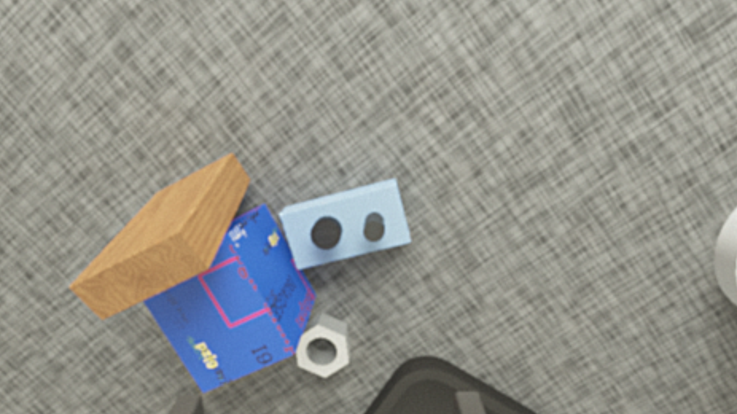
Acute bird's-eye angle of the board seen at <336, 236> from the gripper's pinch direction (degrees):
15
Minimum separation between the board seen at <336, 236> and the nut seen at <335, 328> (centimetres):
4
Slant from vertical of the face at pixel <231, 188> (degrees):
0
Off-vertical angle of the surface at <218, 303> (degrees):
90
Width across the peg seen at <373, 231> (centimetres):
1
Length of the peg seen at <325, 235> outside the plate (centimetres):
1
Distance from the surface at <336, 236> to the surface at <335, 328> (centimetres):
7
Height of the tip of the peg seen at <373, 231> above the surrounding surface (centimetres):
2
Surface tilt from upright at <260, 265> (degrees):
0
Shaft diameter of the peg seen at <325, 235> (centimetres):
2
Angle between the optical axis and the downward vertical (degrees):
13
